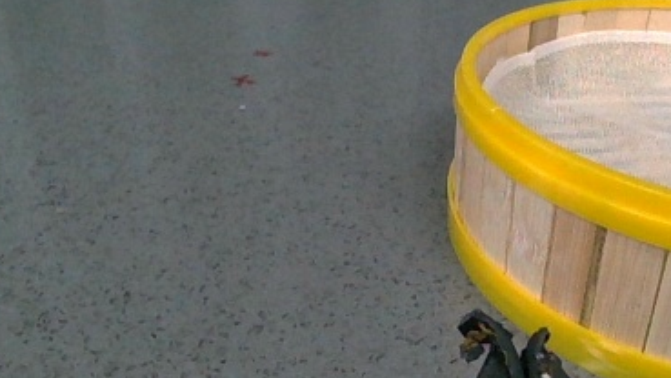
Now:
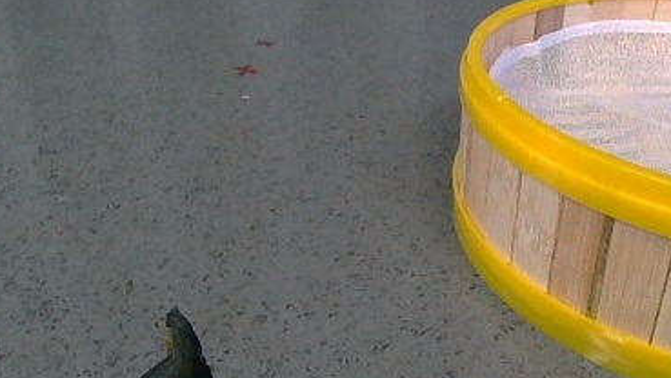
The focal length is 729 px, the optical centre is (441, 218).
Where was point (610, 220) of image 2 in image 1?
[602, 230]
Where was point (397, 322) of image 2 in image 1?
[392, 331]
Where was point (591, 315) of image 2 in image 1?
[585, 324]
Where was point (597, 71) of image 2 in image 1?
[591, 81]
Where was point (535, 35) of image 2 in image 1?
[529, 45]
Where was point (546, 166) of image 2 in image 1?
[539, 176]
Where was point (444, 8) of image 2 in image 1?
[440, 17]
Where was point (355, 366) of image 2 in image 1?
[350, 375]
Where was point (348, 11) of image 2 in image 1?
[344, 21]
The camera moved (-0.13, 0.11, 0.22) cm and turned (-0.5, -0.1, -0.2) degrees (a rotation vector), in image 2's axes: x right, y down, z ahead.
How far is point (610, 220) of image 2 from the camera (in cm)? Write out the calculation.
In image 1: (602, 230)
Lens distortion: small
With the camera's turn undone = (602, 230) rotated by (0.5, 0.1, 0.2) degrees = (603, 224)
Parallax in x = 603 − 610 = -7 px, too small to triangulate
Depth ≈ 20.1 cm
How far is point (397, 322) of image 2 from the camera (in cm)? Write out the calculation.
In image 1: (392, 331)
Lens distortion: small
With the camera's turn undone = (392, 331) rotated by (0.5, 0.1, 0.2) degrees = (393, 324)
Parallax in x = 393 − 397 = -4 px, too small to triangulate
Depth ≈ 23.8 cm
